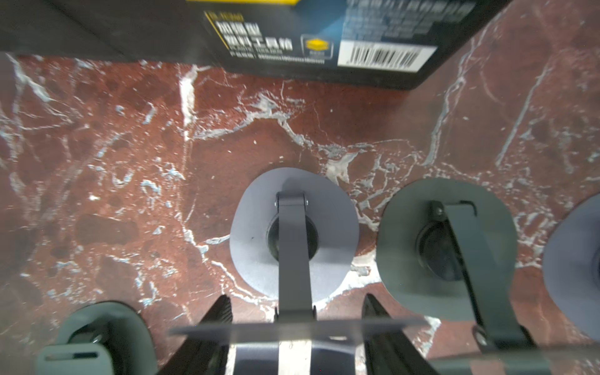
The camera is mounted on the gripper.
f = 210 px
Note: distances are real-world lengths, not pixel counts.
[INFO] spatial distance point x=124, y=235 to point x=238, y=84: 0.136 m
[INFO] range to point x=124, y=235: 0.159 m
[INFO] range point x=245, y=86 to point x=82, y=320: 0.205 m
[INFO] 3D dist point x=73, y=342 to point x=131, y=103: 0.159 m
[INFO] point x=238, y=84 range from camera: 0.153 m
